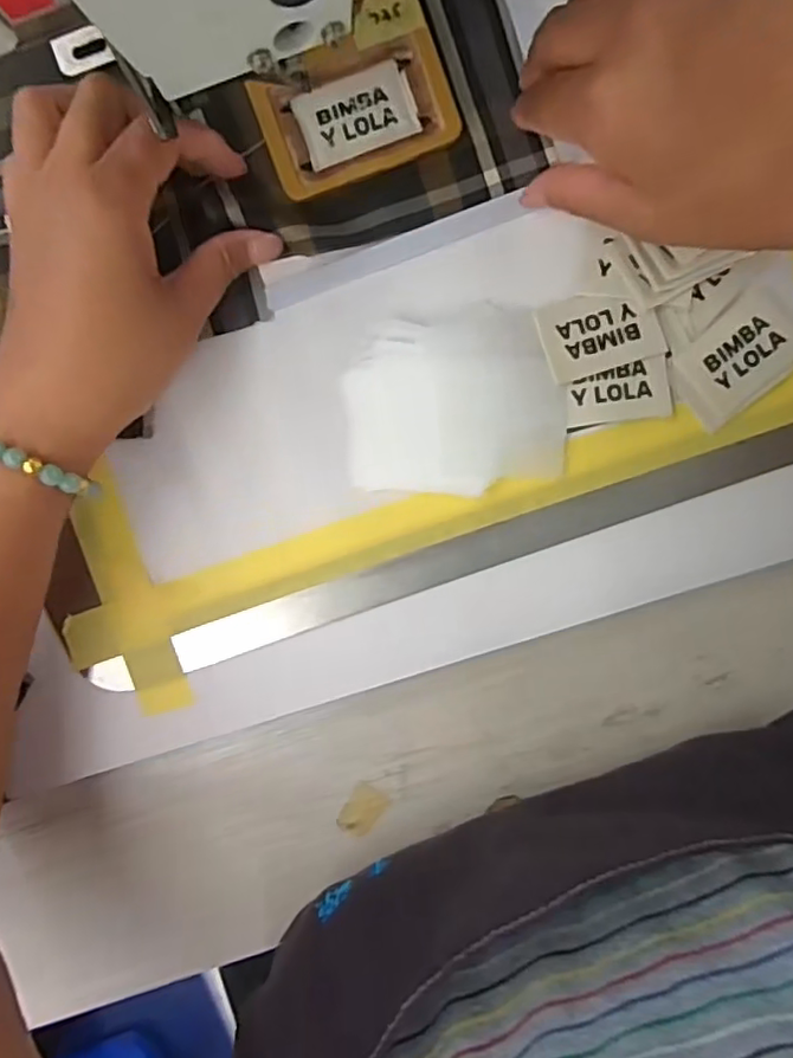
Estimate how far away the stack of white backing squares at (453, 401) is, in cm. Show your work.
Edges: (343, 403), (566, 403)
Actual span ≈ 9.7 cm
Span in pixels = 566 − 343 = 223 px
Focal length ≈ 670 px
Distance from the camera = focal length × actual span / span in pixels = 670 × 9.7 / 223 = 29.1 cm
